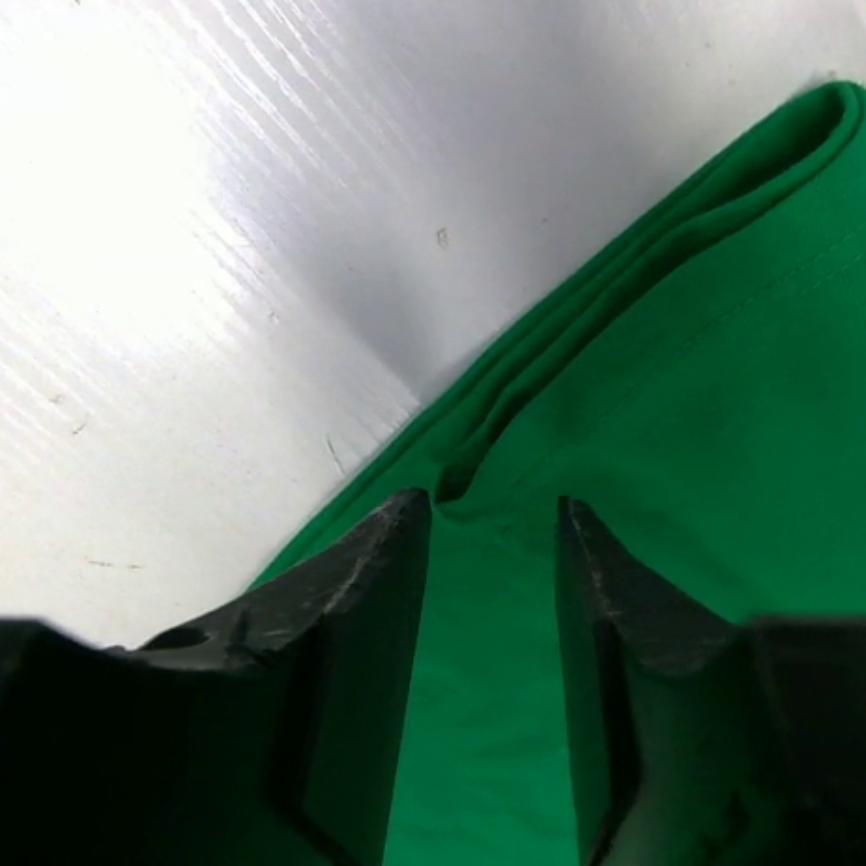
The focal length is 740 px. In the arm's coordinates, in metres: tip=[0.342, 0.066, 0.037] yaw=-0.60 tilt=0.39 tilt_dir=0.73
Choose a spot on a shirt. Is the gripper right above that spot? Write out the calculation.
Shirt: at (799, 343)
Where the gripper would land: (483, 458)
Error right in the image ≈ 0.069 m
Error up in the image ≈ 0.027 m
Image right, in the arm's axes = (cos(yaw), sin(yaw)) = (cos(-0.60), sin(-0.60)) = (0.825, -0.565)
Image up, in the arm's axes = (-sin(yaw), cos(yaw)) = (0.565, 0.825)
Move = error right × image right + error up × image up = 0.069 × (0.825, -0.565) + 0.027 × (0.565, 0.825) = (0.072, -0.017) m
Goal = tip + move = (0.342, 0.066) + (0.072, -0.017) = (0.414, 0.049) m
Length of the move = √(0.072² + (-0.017)²) = 0.074 m
Lined up (within 0.02 m)? 0.074 ≥ 0.02, so no
